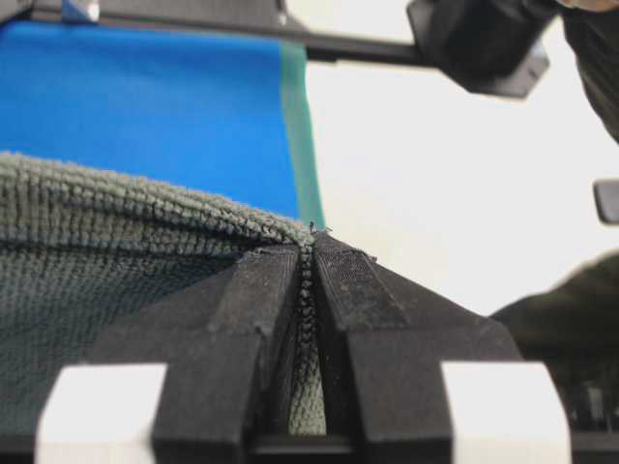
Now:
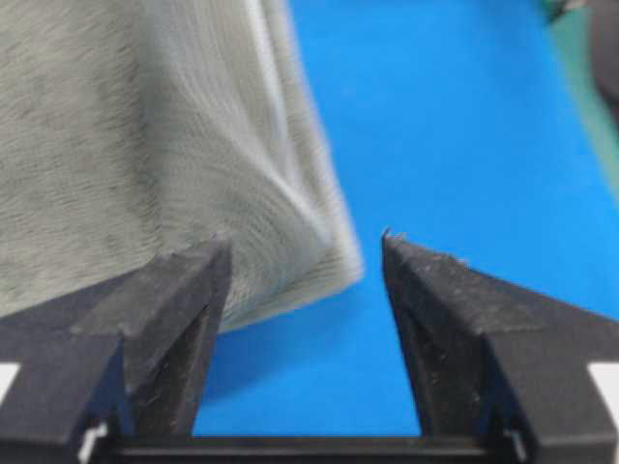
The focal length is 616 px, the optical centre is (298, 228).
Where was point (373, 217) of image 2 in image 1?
out of view
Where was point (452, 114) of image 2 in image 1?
out of view
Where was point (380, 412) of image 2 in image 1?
out of view
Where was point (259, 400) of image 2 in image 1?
out of view
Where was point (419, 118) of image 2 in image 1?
out of view
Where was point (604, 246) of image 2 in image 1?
out of view
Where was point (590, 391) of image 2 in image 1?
on the gripper
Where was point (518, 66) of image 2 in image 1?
out of view
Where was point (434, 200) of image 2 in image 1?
out of view
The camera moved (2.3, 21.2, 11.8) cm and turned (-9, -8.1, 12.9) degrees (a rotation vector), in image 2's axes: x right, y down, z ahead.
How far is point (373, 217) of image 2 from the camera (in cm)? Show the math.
In image 1: out of view, so can't triangulate
Depth by eye ≈ 21.3 cm
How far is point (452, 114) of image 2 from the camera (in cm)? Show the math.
In image 1: out of view, so can't triangulate
Depth by eye ≈ 23.2 cm
